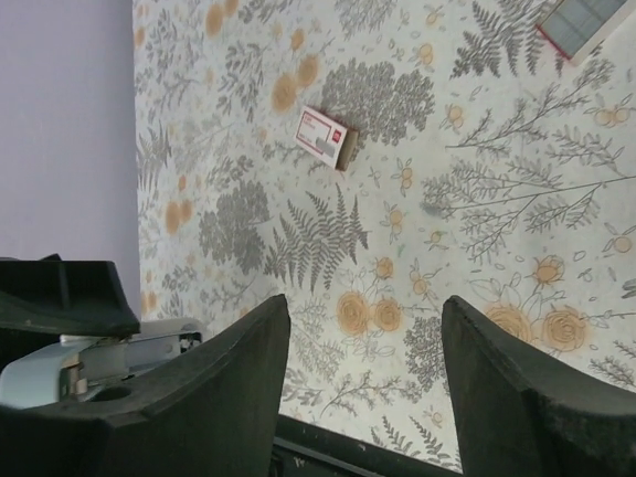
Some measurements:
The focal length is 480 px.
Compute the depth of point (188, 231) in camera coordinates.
approximately 65.5cm

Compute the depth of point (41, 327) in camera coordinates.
approximately 20.7cm

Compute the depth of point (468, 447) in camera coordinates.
approximately 10.7cm

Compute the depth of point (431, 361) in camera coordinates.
approximately 36.5cm

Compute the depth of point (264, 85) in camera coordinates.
approximately 52.7cm

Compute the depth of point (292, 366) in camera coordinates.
approximately 49.3cm

